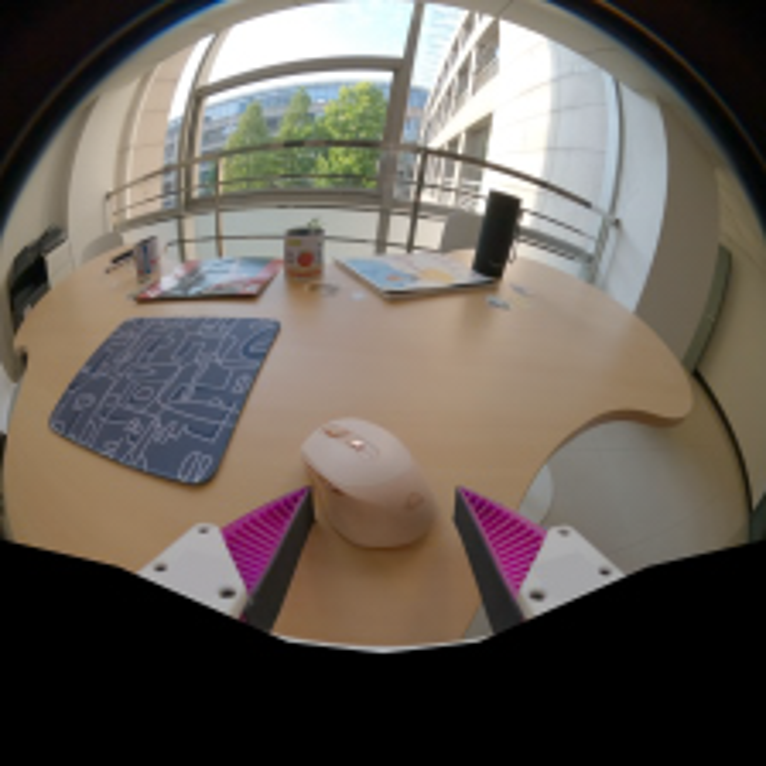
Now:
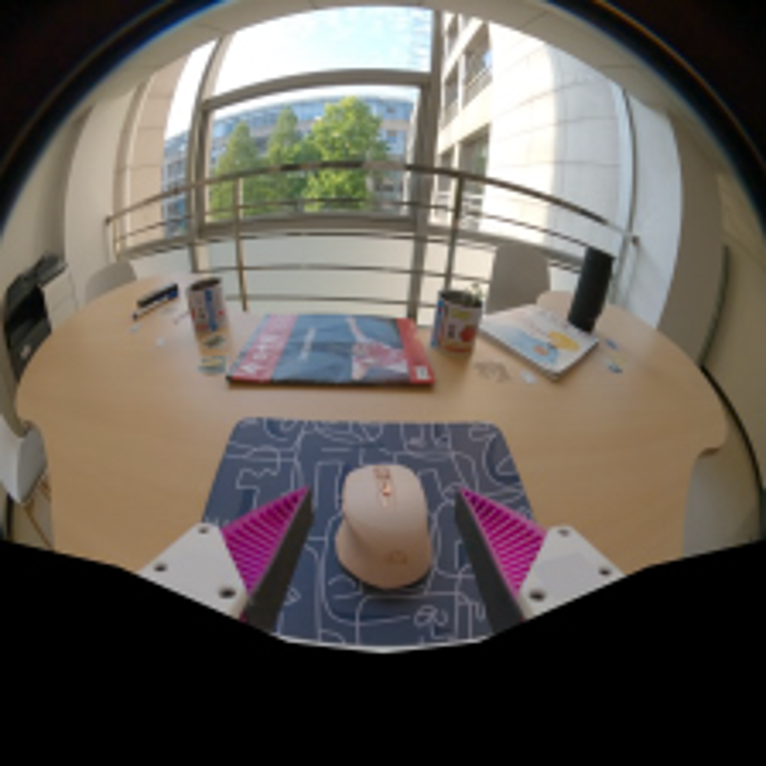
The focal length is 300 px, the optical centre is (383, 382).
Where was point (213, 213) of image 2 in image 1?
[200, 189]
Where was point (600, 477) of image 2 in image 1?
[370, 376]
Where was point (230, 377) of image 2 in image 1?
[137, 298]
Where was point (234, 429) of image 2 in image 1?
[122, 324]
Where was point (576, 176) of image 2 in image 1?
[565, 161]
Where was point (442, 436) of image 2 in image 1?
[230, 325]
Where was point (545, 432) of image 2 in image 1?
[331, 332]
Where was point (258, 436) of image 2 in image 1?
[130, 326]
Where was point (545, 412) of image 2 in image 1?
[348, 319]
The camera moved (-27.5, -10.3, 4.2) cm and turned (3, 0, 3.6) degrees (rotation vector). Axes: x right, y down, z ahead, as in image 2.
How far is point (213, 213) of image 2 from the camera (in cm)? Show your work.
In image 1: (200, 189)
Lens distortion: too large to triangulate
Depth by eye ≈ 156.5 cm
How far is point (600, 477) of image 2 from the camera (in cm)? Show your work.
In image 1: (370, 376)
Lens distortion: too large to triangulate
Depth by eye ≈ 27.5 cm
